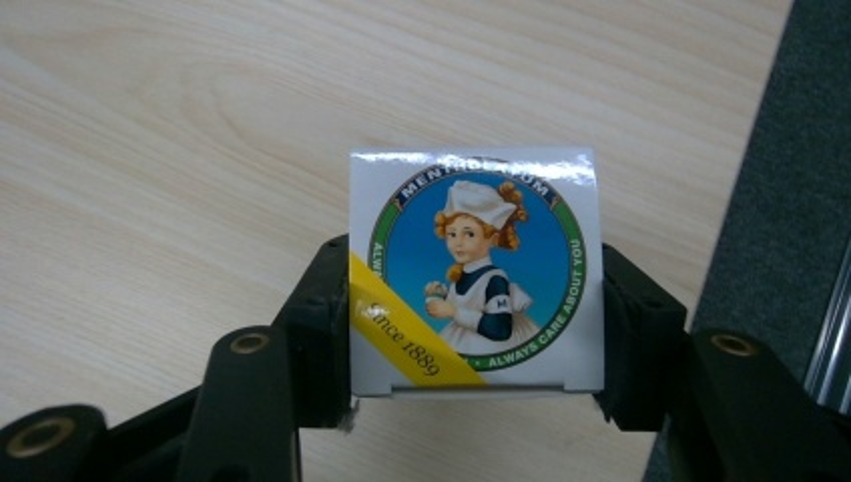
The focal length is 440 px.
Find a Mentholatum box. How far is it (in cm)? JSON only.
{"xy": [476, 254], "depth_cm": 8.1}
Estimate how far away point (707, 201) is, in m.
0.177
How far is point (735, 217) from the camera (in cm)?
90.1
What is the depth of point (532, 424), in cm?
16.4
